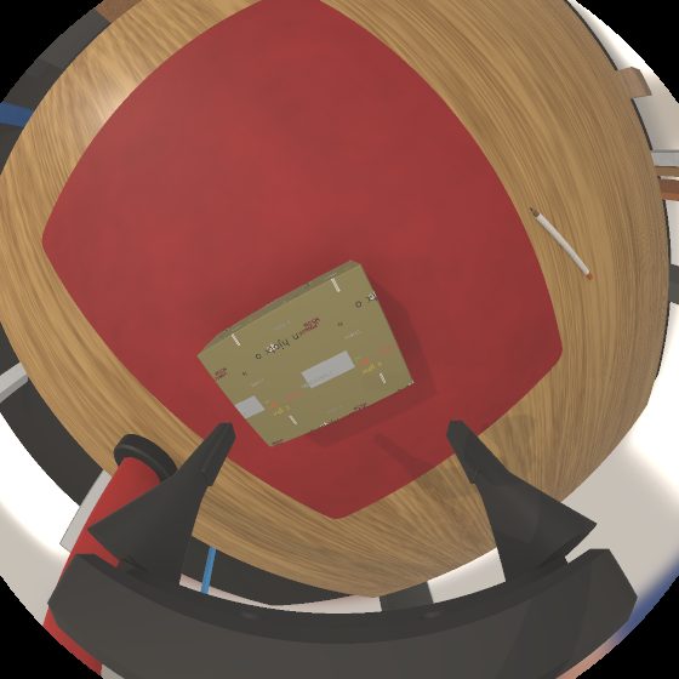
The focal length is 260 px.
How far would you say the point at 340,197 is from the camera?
16.3cm

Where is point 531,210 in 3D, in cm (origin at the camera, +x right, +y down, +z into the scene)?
(18.1, -12.1, 17.3)

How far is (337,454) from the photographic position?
0.809 feet

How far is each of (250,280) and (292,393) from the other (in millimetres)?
87

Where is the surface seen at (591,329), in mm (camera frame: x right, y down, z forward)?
(350, -14, 236)

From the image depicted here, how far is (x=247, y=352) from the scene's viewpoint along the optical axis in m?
0.15

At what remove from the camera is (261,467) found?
0.807ft

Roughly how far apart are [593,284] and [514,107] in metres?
0.23

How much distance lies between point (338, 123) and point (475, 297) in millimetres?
180

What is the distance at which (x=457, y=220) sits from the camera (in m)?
0.17

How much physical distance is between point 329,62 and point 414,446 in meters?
0.37

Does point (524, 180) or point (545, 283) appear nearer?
point (524, 180)

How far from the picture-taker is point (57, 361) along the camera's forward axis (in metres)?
0.18

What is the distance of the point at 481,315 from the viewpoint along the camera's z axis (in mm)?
207

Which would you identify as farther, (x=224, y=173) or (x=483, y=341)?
(x=483, y=341)

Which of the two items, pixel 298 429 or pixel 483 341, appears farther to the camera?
pixel 483 341

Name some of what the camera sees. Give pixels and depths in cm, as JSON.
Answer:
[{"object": "pen", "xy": [561, 241], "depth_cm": 18.3}, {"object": "box", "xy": [308, 357], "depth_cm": 15.9}]

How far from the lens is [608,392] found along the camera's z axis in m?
0.30
